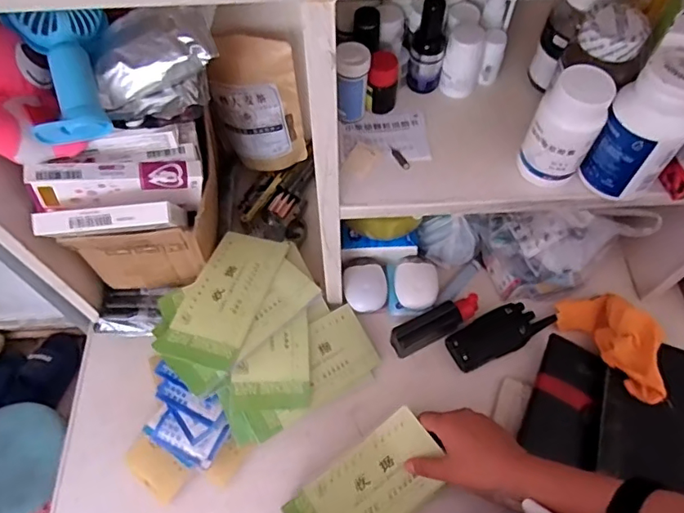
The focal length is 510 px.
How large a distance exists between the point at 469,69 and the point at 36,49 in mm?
381

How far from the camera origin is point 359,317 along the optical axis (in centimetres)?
64.2

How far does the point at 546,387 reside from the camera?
57.7cm

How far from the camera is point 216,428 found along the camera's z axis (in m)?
0.556

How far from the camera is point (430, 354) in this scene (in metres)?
0.630

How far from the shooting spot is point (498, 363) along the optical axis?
0.632 m

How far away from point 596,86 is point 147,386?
0.573m

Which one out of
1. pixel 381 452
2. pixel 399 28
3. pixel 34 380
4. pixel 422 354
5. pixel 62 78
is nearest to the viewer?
pixel 62 78

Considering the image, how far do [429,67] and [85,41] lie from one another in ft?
1.008

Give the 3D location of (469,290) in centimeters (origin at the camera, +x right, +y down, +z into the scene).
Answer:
(17.2, 4.6, 69.0)

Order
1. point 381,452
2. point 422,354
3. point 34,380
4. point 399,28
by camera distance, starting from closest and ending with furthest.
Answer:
point 399,28 < point 381,452 < point 422,354 < point 34,380

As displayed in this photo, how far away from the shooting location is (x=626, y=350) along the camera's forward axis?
57.3cm

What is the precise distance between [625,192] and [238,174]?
1.607ft

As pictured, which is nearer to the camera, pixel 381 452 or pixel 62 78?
pixel 62 78

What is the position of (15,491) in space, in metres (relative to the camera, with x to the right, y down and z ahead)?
(-0.691, 0.498, 1.102)

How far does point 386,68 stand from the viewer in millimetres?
466

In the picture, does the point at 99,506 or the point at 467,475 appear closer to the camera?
the point at 467,475

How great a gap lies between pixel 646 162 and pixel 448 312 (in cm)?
28.9

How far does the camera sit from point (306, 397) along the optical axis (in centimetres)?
57.2

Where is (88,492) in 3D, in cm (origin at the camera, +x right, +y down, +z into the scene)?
(-28.0, 26.1, 57.3)

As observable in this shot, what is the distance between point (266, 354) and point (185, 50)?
0.316 meters

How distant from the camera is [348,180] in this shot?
471mm

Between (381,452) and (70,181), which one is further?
(381,452)
